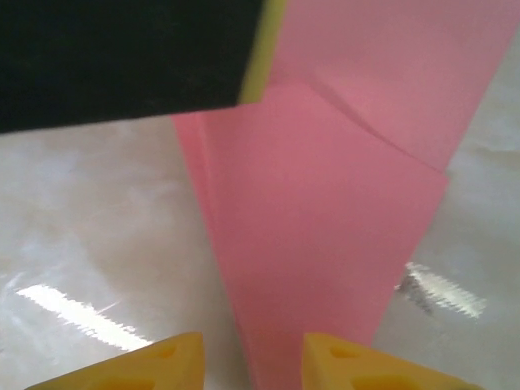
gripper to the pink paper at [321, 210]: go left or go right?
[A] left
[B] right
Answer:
B
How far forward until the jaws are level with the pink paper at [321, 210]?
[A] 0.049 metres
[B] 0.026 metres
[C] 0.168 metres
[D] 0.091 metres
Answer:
B
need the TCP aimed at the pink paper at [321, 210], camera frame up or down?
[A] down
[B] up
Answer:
B
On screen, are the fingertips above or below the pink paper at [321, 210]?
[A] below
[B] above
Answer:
A
